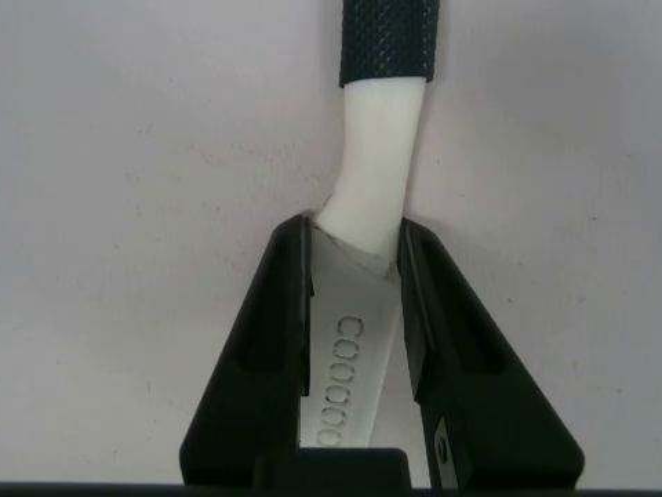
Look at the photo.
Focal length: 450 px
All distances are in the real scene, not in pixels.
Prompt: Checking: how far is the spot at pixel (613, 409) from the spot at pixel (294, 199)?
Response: 110 millimeters

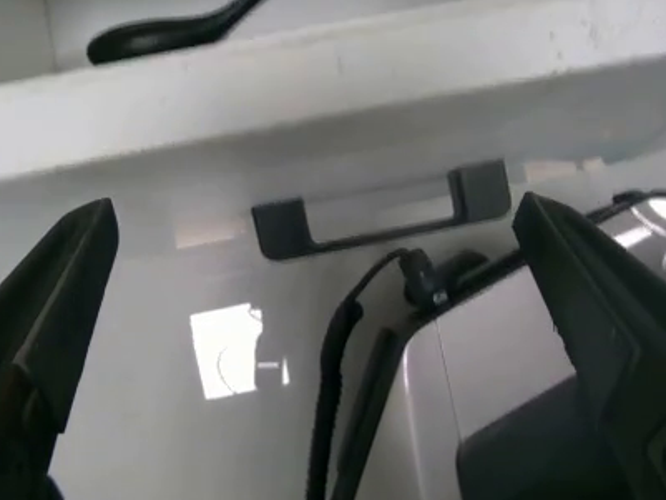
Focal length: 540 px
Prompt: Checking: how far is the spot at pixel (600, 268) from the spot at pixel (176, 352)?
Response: 659 millimeters

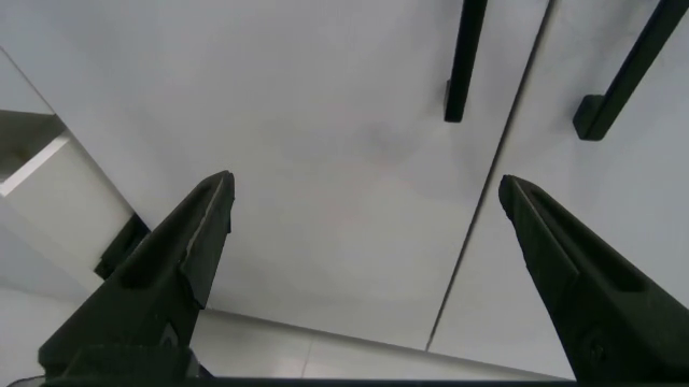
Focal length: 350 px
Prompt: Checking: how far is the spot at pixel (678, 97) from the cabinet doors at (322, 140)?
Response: 226 millimeters

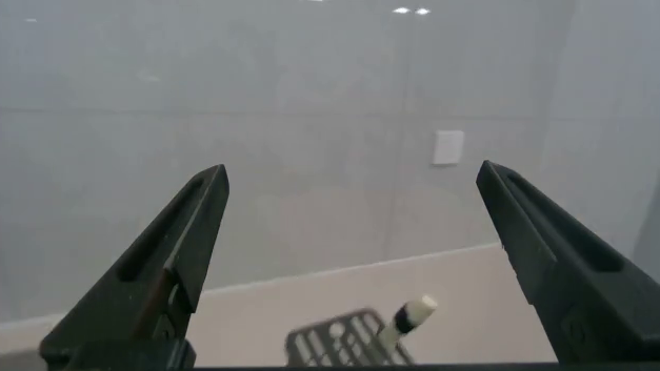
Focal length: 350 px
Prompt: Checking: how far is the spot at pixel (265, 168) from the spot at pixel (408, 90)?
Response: 353 millimeters

